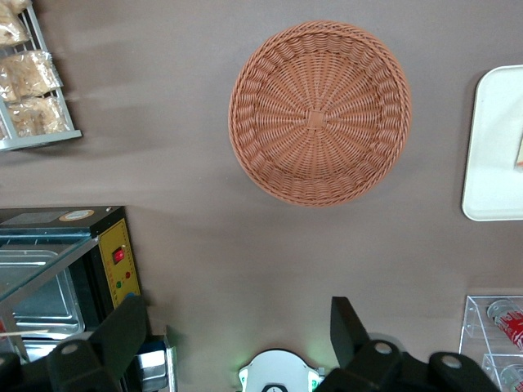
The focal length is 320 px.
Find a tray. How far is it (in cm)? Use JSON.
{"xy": [493, 192], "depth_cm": 57.0}
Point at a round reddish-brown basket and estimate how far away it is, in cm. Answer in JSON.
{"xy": [320, 106], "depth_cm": 54.1}
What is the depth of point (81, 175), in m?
0.650
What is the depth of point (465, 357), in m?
0.097
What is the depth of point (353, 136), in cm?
55.4
